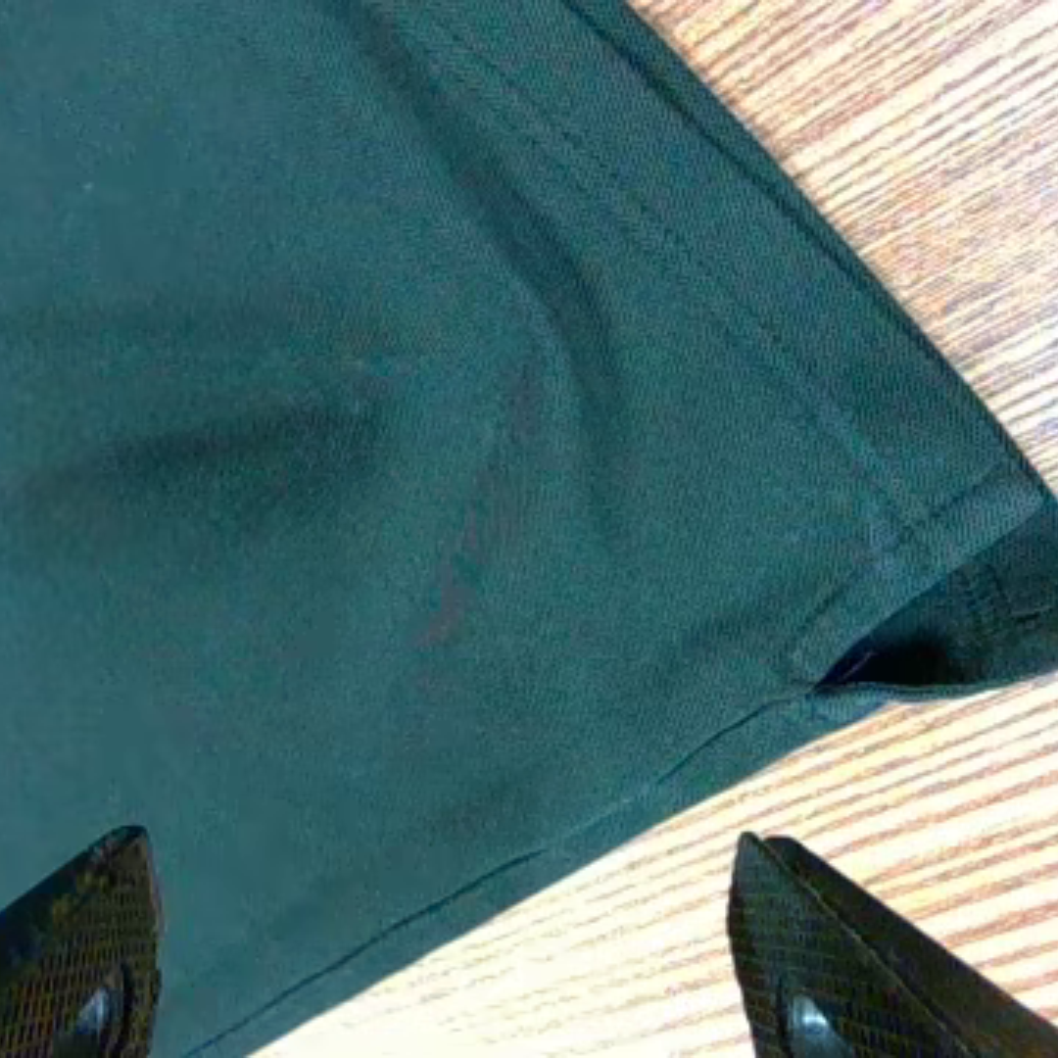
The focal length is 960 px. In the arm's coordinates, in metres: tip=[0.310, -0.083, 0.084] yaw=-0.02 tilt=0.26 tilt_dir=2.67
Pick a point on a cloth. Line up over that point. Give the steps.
Cloth: at (263, 445)
Spot straight below the gripper: (583, 557)
Offset right in the picture ≈ -0.065 m
Offset up in the picture ≈ 0.018 m
Picture right, in the arm's axes = (cos(yaw), sin(yaw)) = (cos(-0.02), sin(-0.02)) = (1.000, -0.020)
Picture up, in the arm's axes = (-sin(yaw), cos(yaw)) = (0.020, 1.000)
Move = offset right * picture right + offset up * picture up = -0.065 * (1.000, -0.020) + 0.018 * (0.020, 1.000) = (-0.065, 0.019) m
Target = tip + move = (0.310, -0.083) + (-0.065, 0.019) = (0.245, -0.064) m
Distance to move = sqrt((-0.065)^2 + 0.019^2) = 0.068 m
Lined up before the move (within 0.02 m)? 0.068 >= 0.02, so no
